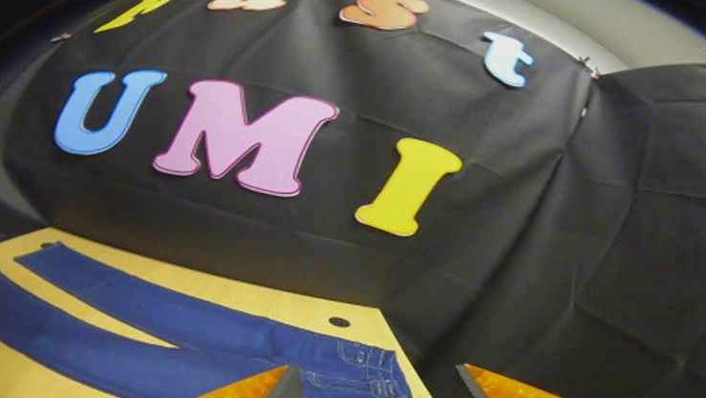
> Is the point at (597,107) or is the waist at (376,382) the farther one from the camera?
point at (597,107)
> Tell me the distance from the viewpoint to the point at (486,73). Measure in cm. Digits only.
64.2
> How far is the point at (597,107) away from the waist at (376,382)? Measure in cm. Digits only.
97.7
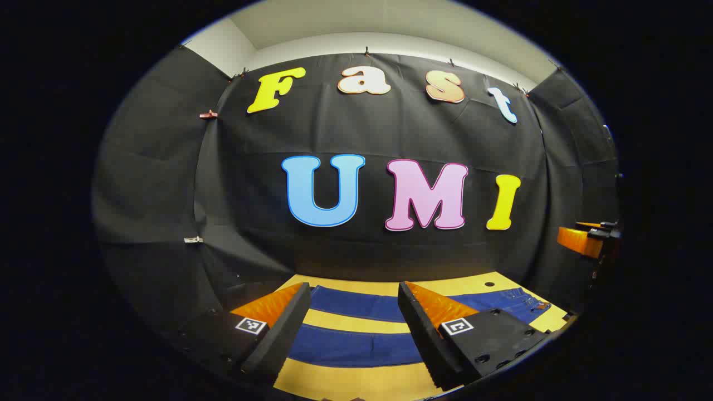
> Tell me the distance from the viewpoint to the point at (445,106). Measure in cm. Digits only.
61.9
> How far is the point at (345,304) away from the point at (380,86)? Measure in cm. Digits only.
101.7
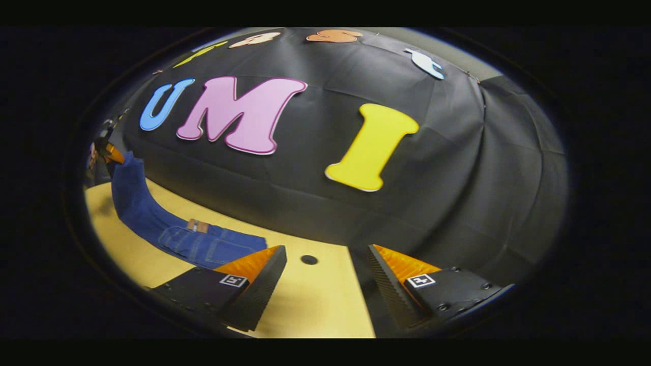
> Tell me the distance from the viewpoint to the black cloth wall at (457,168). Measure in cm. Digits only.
40.6
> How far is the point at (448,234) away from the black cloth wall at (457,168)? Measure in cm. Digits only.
25.7
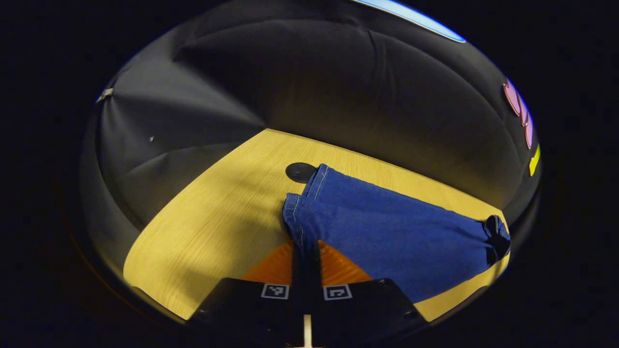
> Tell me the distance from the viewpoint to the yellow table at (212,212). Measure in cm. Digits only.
15.3
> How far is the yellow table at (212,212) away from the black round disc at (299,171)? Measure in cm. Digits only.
14.5
